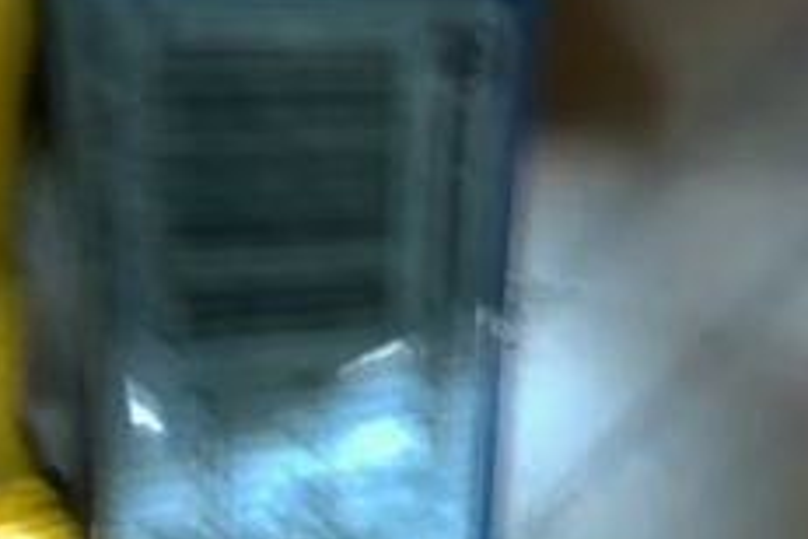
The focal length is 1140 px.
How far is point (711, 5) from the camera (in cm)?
12.2
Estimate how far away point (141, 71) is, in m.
0.09
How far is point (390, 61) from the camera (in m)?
0.09
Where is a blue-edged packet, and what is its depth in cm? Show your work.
Location: (274, 327)
Edge pixels: (57, 322), (508, 322)
Apparent size = 508 − 57 = 451 px
Actual size ≈ 3.8 cm
Depth = focal length × actual size / apparent size = 1140 × 3.8 / 451 = 9.6 cm
